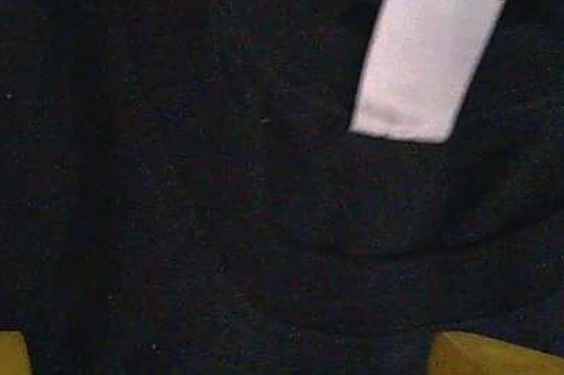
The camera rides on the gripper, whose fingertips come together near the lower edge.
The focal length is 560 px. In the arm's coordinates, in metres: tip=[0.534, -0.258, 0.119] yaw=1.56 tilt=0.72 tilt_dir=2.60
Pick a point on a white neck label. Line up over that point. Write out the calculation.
White neck label: at (435, 24)
Spot straight below the gripper: (139, 320)
Offset right in the image ≈ 0.078 m
Offset up in the image ≈ 0.082 m
Image right, in the arm's axes = (cos(yaw), sin(yaw)) = (cos(1.56), sin(1.56)) = (0.011, 1.000)
Image up, in the arm's axes = (-sin(yaw), cos(yaw)) = (-1.000, 0.011)
Move = offset right * image right + offset up * image up = 0.078 * (0.011, 1.000) + 0.082 * (-1.000, 0.011) = (-0.081, 0.079) m
New position = tip + move = (0.534, -0.258) + (-0.081, 0.079) = (0.453, -0.179) m
Length of the move = sqrt((-0.081)^2 + 0.079^2) = 0.113 m
Lined up before moving (within 0.02 m)? 0.113 >= 0.02, so no
